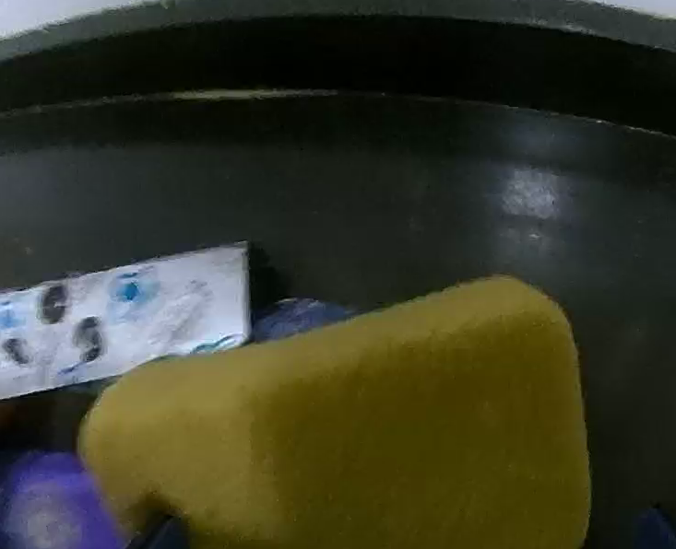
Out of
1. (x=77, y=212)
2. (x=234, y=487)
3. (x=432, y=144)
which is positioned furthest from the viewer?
(x=77, y=212)

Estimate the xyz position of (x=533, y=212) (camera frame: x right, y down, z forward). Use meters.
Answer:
(0.061, -0.021, 0.172)

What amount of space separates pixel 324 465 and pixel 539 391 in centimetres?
4.3

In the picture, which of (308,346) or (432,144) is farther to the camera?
(432,144)

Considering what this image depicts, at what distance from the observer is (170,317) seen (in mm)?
137

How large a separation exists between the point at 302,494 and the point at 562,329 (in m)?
0.058

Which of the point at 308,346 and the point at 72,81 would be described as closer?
the point at 308,346

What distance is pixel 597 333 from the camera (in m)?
0.150

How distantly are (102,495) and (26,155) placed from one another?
202mm

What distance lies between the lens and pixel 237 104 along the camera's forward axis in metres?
0.223

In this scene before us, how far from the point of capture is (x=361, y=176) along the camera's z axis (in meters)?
0.192

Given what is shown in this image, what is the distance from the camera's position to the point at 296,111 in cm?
21.4

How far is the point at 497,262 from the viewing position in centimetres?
16.7

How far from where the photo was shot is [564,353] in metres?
0.098

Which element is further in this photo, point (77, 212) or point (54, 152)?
point (54, 152)

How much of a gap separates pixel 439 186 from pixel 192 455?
0.389 ft

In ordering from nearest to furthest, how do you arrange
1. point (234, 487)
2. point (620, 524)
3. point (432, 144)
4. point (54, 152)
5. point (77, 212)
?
point (234, 487) → point (620, 524) → point (432, 144) → point (77, 212) → point (54, 152)

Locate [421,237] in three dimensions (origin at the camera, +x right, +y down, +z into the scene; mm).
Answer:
(26, -12, 176)

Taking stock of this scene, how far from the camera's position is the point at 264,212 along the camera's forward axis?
193 mm

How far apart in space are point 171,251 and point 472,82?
121 mm

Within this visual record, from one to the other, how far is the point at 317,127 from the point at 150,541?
15.5cm

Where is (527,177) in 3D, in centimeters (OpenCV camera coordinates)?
(6.2, -3.3, 17.9)

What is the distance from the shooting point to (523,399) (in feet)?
0.324
